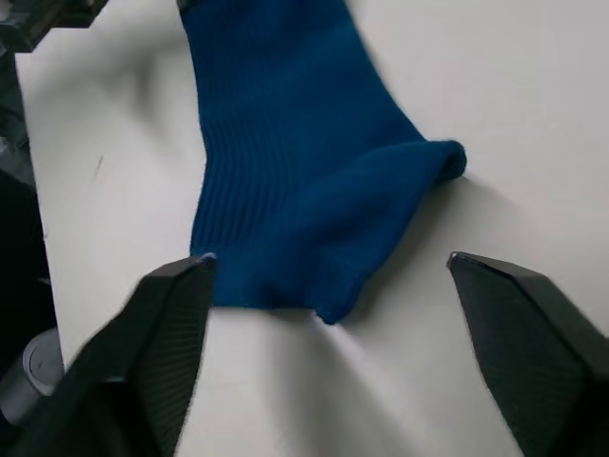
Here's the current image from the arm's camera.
camera-to-spot at pixel column 319, row 249 distance ... 4.6 inches.
3D dist the spot at pixel column 211, row 205 to the spot at pixel column 333, row 140 ... 2.1 inches.
depth of the spot at pixel column 313, row 410 ... 4.3 inches.
the spot at pixel column 265, row 139 to the spot at pixel column 313, row 410 dist ... 4.0 inches.
the spot at pixel column 265, row 139 distance from lens ... 6.0 inches.
line length the spot at pixel column 319, row 249 to the spot at pixel column 335, row 133 ... 1.9 inches.
farther target (the spot at pixel column 215, row 74, the spot at pixel column 211, row 205) ... The spot at pixel column 215, row 74.
distance from camera to the spot at pixel column 333, row 140 ... 5.5 inches.
